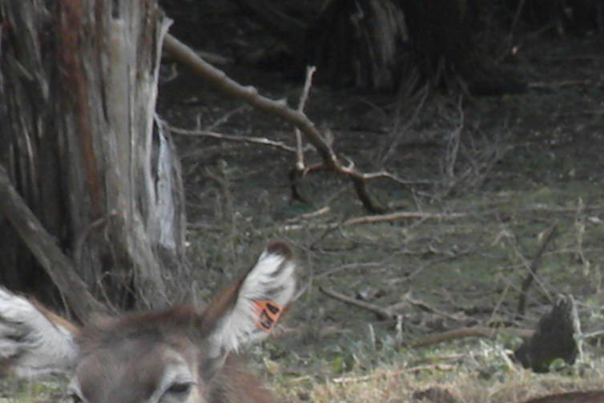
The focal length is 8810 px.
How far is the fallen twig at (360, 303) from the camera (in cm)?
1950.0
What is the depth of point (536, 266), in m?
19.36
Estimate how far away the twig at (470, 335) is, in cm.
1890.0
